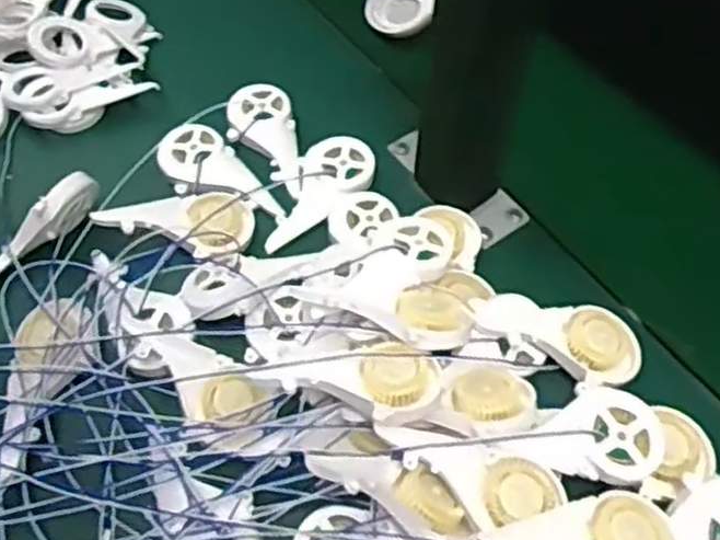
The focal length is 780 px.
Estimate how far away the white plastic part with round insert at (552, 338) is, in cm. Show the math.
Endpoints: (475, 324), (642, 353)
Real span: about 9.2 cm
Span in the image = sqrt((642 - 475)^2 + (353 - 324)^2) = 169 px
Depth = focal length * real span / span in the image = 780 * 9.2 / 169 = 42.5 cm
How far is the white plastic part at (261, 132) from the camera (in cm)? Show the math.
Endpoints: (272, 85), (291, 196)
Real span: about 7.5 cm
Span in the image = sqrt((291 - 272)^2 + (196 - 85)^2) = 113 px
Depth = focal length * real span / span in the image = 780 * 7.5 / 113 = 51.8 cm
